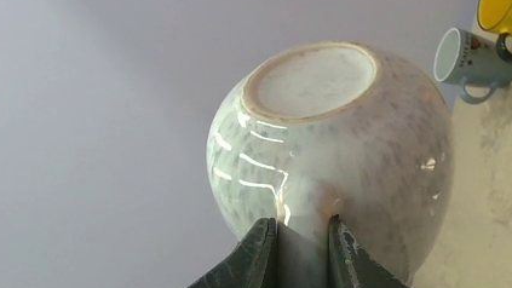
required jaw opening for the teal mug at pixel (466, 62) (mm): 65
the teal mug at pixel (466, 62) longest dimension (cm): 9.7
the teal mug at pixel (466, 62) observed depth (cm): 57.7
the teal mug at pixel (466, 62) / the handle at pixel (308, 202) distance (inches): 19.8
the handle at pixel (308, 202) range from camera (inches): 5.3
